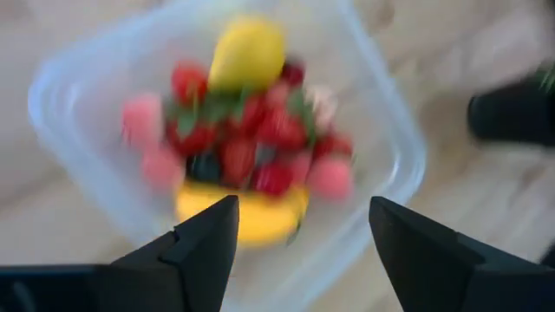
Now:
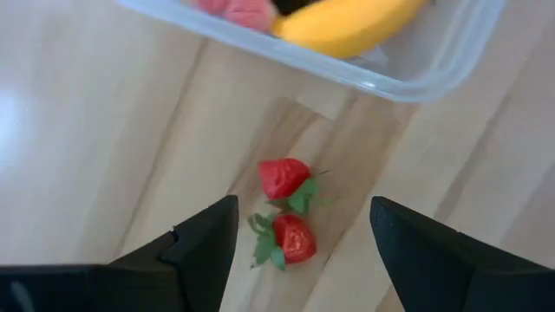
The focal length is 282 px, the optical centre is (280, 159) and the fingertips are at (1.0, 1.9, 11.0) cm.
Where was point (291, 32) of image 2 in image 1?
[183, 207]
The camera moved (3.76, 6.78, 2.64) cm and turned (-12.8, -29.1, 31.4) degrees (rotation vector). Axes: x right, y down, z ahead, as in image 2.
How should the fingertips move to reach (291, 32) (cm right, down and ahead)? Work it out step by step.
Same point in image 1: (183, 207)
Lens distortion: small
With the camera's turn undone = (183, 207) rotated by (12.8, 29.1, -31.4) degrees = (345, 148)
Disparity in y = 148 − 32 = 116 px
Pixels from centre = 148 − 159 = -11 px
Depth = (focal length × move down − pixels from centre × move ahead) / disparity = (282 × 6.78 − (-11) × 2.64) / 116 = (1911.96 − (-29.04)) / 116 = 1941 / 116 = 16.7 cm
Right of the camera = (x − centre x) × depth / focal length = (291 − 280) × 16.7 / 282 = 0.7 cm
Down from the camera = (y − centre y) × depth / focal length = (32 − 159) × 16.7 / 282 = -7.5 cm
From the fingertips = (right, down, depth) − fingertips = (0.7, -7.5, 16.7) − (1.0, 1.9, 11.0) = (-0.3, -9.4, 5.7) cm
Would closing now pinch that exact spot? no
